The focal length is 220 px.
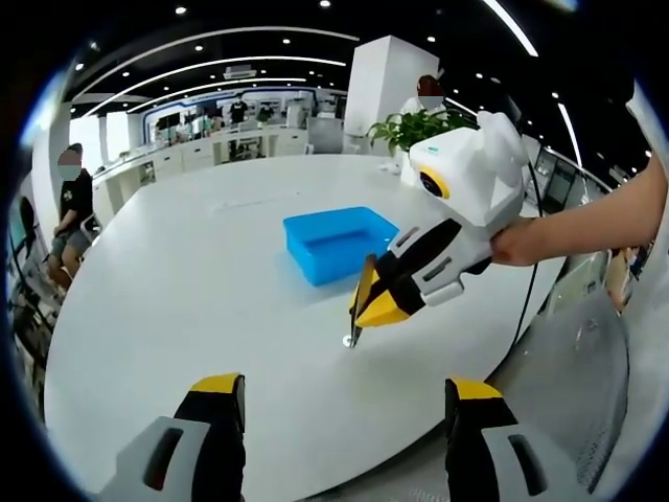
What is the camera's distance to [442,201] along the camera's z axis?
5.24 inches

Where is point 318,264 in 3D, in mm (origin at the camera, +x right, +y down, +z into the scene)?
(-37, -11, 281)

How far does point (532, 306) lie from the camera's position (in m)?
0.323

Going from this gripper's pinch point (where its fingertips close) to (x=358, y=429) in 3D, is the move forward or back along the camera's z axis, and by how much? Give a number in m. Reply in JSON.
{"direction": "forward", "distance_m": 0.054}

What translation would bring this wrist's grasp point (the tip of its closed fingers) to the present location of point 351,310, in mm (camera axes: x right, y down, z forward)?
(1, -21, 101)

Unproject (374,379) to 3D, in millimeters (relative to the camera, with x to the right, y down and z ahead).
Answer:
(29, 113, 213)

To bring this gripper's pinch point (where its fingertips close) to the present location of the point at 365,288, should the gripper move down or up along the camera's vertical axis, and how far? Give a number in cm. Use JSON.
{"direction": "up", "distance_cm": 4.4}

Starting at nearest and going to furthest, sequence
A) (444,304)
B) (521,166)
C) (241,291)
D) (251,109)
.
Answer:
(521,166)
(241,291)
(444,304)
(251,109)

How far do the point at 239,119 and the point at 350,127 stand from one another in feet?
9.166

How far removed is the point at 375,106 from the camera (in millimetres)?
2313

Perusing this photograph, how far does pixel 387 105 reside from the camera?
2.289 meters

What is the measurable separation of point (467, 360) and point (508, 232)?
6.91 inches

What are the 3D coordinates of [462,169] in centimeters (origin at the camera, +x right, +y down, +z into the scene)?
(6.5, -5.8, 10.3)

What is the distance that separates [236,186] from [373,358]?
636mm

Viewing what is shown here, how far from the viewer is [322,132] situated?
2.179 metres

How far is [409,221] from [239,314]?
42.8cm

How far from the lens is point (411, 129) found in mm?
606

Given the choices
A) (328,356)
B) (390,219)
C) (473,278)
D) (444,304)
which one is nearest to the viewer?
(328,356)

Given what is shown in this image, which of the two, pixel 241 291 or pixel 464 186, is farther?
pixel 241 291

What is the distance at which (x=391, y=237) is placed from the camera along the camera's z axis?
369mm

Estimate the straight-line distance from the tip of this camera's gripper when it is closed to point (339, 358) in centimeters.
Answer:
11.9

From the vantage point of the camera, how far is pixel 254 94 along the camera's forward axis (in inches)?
143.07

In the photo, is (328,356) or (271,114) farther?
(271,114)

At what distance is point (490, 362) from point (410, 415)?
14.1 centimetres

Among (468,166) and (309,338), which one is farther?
(309,338)

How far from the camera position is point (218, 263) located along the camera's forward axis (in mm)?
321

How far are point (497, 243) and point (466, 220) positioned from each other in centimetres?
3.9
